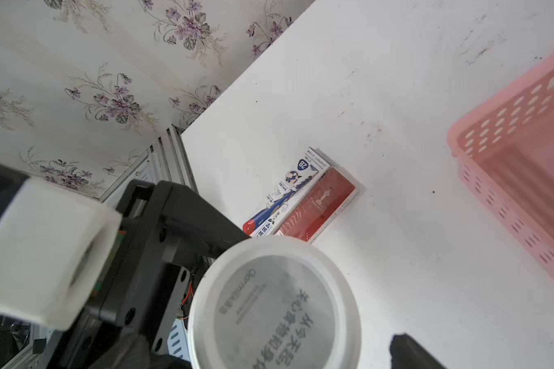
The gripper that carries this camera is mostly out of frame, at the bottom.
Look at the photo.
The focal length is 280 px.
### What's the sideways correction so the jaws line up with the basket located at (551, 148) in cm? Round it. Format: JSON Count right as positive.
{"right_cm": 29}

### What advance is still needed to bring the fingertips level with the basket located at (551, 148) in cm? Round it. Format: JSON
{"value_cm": 20}

